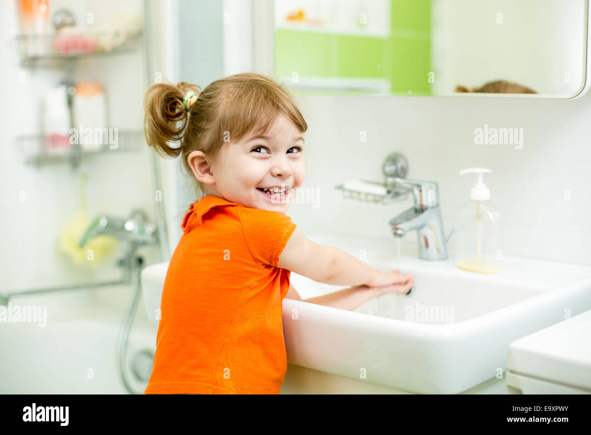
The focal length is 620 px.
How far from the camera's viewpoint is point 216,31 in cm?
125

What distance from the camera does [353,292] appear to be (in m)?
0.94

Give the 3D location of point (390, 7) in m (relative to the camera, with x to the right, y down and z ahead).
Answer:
(0.17, -0.38, 1.13)

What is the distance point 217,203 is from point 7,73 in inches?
38.3

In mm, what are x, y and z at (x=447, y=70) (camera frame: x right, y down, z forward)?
(256, -247, 1047)

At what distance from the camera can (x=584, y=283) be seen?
2.88 feet

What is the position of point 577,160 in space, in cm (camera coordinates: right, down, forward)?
(45, -9, 98)

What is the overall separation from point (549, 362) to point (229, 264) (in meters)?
0.38

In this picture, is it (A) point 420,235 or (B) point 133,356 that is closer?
(A) point 420,235

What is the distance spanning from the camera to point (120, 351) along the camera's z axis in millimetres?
1508

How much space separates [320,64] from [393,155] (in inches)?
9.3

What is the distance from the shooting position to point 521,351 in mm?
646

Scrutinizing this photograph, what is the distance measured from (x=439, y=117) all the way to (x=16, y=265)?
1076 mm

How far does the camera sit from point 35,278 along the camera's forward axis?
1.57m

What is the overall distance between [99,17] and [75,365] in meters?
0.89

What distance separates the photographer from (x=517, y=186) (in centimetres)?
106

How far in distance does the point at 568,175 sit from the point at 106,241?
117 cm

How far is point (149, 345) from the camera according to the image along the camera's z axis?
1.51 meters

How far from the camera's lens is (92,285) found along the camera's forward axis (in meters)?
1.60
